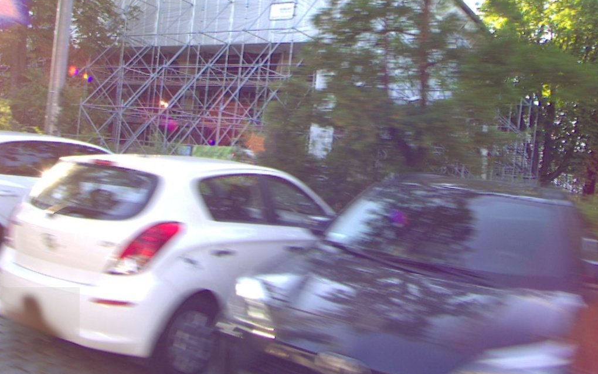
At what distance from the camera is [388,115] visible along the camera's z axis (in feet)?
22.4

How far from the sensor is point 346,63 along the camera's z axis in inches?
293

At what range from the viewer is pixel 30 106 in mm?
24860

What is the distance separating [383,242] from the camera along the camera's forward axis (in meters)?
4.42

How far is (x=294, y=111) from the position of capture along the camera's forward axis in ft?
29.7

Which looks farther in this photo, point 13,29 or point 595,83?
point 13,29

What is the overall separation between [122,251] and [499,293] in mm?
2228

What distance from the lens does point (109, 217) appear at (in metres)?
4.01

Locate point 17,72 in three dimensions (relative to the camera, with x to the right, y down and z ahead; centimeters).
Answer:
(-1420, -557, 2924)

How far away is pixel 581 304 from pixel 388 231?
1.81m

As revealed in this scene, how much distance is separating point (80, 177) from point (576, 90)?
492 cm

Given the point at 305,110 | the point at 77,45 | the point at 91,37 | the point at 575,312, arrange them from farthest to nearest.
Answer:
the point at 77,45 → the point at 91,37 → the point at 305,110 → the point at 575,312

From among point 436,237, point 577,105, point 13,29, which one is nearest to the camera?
point 436,237

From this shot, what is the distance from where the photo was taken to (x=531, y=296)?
264cm

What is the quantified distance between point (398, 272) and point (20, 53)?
3088 centimetres

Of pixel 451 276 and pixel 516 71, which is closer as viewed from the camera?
pixel 451 276

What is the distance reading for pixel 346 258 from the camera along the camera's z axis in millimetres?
3266

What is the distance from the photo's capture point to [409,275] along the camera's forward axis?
301 centimetres

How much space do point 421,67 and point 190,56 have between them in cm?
2680

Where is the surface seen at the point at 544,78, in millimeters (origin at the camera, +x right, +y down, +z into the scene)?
(2714, -1158, 6403)

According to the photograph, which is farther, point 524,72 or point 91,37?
point 91,37

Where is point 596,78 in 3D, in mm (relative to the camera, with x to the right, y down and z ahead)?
(3193, -1125, 6232)

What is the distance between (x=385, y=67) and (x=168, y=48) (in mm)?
25070
